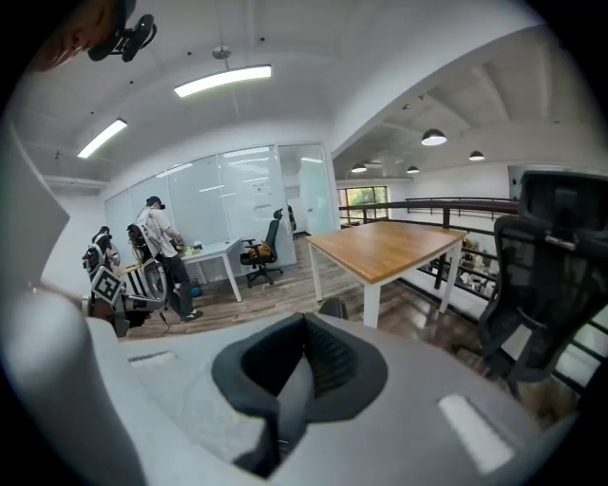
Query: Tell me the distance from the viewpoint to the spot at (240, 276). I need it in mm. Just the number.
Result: 2672
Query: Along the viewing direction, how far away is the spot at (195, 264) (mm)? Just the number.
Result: 2394
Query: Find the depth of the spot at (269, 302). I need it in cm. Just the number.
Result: 173.5
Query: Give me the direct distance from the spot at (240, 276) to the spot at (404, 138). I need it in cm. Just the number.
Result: 696.6
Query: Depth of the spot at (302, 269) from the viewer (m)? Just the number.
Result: 2.643
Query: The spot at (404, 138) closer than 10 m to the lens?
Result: Yes
